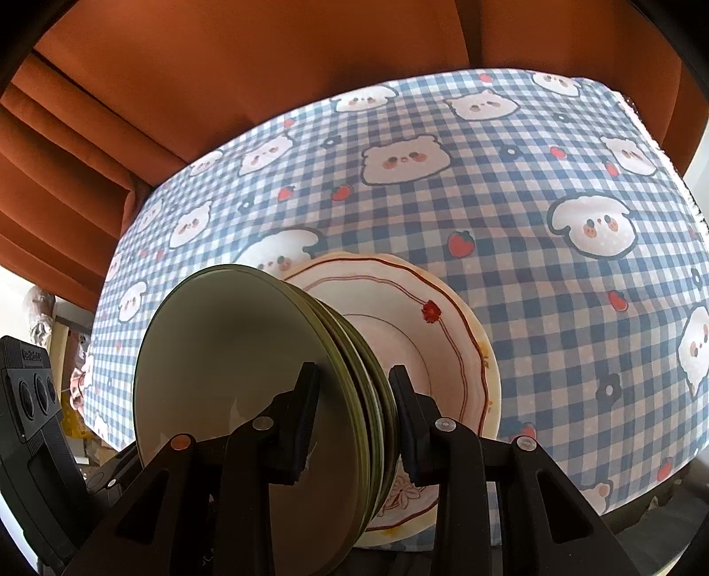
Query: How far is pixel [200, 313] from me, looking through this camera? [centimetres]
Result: roughly 11.6cm
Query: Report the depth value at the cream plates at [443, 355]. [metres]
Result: roughly 0.147m
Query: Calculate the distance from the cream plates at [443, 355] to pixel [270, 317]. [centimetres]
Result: roughly 9.6cm
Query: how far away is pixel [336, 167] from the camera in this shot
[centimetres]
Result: roughly 30.2cm
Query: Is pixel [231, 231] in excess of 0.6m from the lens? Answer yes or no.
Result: no
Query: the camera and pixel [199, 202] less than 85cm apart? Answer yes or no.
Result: yes
